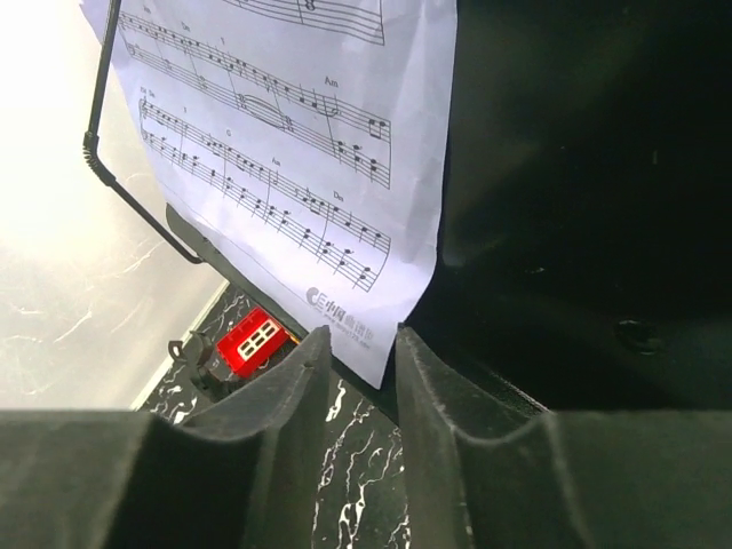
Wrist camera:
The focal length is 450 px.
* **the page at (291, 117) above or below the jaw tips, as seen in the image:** above
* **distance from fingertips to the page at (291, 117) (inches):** 3.0
